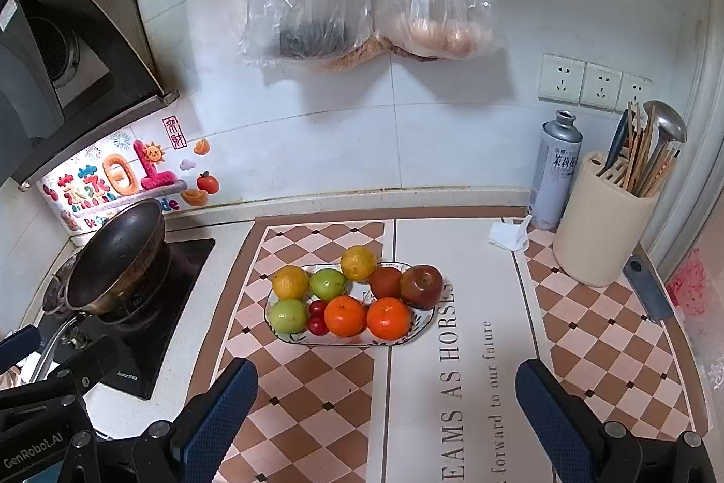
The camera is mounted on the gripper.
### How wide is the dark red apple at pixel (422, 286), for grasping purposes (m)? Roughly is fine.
~0.06 m.

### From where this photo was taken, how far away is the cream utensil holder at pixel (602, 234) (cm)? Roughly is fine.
~43 cm.

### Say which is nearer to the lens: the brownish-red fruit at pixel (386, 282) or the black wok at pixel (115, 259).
The brownish-red fruit.

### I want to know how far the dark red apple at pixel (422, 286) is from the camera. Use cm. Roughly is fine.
~45 cm.

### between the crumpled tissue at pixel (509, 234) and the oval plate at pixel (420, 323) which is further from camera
The crumpled tissue.

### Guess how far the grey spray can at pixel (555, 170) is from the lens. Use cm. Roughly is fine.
~50 cm.

